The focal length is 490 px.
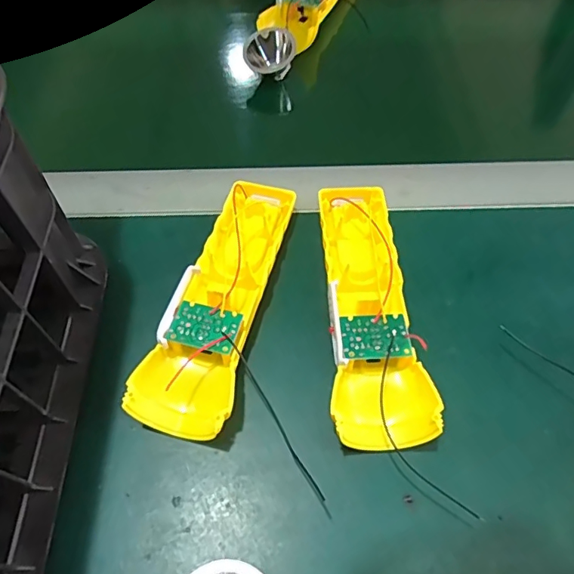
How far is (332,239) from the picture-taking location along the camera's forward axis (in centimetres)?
30.7

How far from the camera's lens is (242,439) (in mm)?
255

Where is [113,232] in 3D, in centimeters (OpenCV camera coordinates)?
(-11.4, -3.6, 32.2)

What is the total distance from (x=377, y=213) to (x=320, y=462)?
15.5cm

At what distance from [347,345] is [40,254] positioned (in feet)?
0.515

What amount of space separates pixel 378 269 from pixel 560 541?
16.1cm

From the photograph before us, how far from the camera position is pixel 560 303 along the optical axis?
29.4 centimetres

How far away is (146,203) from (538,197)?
0.886ft

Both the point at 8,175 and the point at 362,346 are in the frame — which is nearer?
the point at 8,175

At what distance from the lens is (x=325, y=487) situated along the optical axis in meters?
0.242

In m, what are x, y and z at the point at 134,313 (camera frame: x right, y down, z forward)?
(-0.091, 0.016, 0.291)

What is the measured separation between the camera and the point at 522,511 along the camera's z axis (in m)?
0.235

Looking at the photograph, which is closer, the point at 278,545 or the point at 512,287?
the point at 278,545

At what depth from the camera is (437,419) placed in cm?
23.3

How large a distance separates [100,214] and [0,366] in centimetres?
15.1

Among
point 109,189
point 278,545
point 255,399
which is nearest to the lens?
point 278,545

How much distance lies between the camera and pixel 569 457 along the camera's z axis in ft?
0.818

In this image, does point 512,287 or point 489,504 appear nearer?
point 489,504

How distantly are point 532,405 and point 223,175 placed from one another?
0.793ft

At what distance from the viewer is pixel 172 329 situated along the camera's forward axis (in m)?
0.257

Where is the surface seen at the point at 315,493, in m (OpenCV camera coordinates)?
(0.014, 0.102, 0.241)

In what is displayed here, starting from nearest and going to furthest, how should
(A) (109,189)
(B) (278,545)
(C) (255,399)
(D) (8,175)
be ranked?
1. (D) (8,175)
2. (B) (278,545)
3. (C) (255,399)
4. (A) (109,189)

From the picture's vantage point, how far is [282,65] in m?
0.408
